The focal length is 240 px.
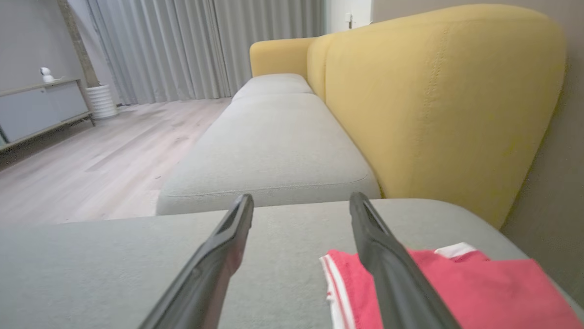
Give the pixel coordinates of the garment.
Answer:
(473, 299)

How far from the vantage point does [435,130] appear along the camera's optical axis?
0.469m

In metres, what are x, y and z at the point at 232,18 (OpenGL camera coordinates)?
(-0.763, 1.877, -3.227)

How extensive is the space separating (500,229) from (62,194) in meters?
1.961

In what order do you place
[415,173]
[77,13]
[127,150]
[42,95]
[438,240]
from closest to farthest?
1. [438,240]
2. [415,173]
3. [127,150]
4. [42,95]
5. [77,13]

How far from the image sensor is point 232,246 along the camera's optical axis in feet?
0.256

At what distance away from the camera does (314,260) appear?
11.57 inches

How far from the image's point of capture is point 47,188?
1378 mm

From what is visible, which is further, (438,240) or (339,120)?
(339,120)

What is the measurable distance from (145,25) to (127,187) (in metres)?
2.903

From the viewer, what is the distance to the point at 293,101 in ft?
3.970

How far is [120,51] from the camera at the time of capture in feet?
10.904

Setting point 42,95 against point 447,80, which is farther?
point 42,95

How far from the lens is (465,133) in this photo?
18.18 inches

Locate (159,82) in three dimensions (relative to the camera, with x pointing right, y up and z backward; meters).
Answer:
(-1.886, 1.156, -3.524)

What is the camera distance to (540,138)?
0.475 metres

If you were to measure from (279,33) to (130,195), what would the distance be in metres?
2.892

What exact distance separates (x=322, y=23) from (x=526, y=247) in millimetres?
3449
